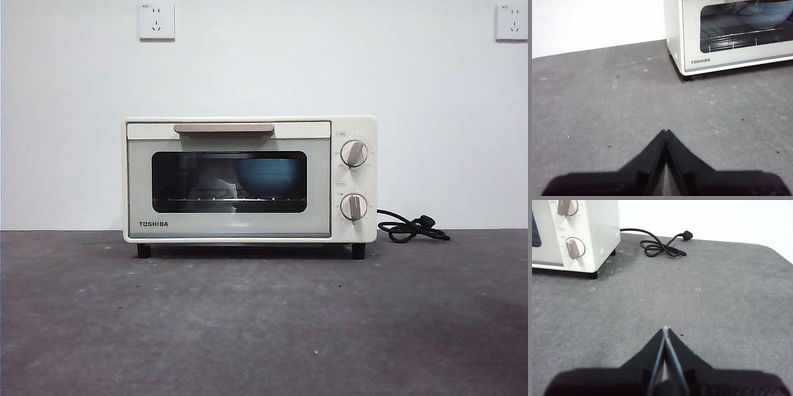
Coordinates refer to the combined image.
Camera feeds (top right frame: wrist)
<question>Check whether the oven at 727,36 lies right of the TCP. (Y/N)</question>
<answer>Y.</answer>
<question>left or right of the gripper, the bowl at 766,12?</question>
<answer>The answer is right.</answer>
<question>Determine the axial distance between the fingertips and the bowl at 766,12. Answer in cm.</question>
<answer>Roughly 29.3 centimeters ahead of the tips.</answer>
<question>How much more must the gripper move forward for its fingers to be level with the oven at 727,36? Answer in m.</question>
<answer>0.289 meters along the approach axis.</answer>
